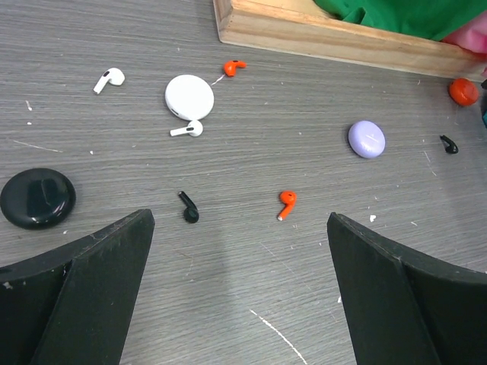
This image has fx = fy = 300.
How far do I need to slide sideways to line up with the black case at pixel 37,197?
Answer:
Left 15.2 cm.
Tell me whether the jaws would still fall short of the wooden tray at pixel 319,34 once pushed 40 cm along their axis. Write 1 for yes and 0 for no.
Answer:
0
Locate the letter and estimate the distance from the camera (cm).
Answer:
No letter in view.
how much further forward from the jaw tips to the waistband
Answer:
Not visible.
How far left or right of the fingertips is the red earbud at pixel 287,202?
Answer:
Right 4.7 cm.
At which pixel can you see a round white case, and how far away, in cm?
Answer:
189,96, 29.7 cm
